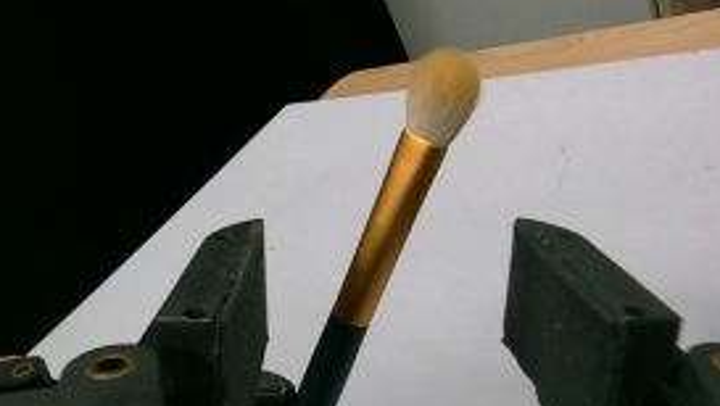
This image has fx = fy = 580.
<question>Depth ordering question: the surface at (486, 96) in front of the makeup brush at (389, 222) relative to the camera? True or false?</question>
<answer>False.</answer>
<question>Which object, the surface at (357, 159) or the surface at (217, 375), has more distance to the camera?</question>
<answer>Probably the surface at (357, 159).</answer>
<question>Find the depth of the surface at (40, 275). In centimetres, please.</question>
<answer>Depth: 118.5cm.</answer>
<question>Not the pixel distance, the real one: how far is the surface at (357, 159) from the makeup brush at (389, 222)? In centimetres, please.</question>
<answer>Estimated: 36.9cm.</answer>
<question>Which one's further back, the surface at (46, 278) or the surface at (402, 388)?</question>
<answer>The surface at (46, 278) is the farther one.</answer>
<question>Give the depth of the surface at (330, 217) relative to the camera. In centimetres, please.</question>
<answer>41.4cm or so.</answer>
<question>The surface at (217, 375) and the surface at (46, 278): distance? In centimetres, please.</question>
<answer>Straight line: 130.7cm.</answer>
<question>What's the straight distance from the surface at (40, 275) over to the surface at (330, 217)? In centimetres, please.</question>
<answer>102.4cm or so.</answer>
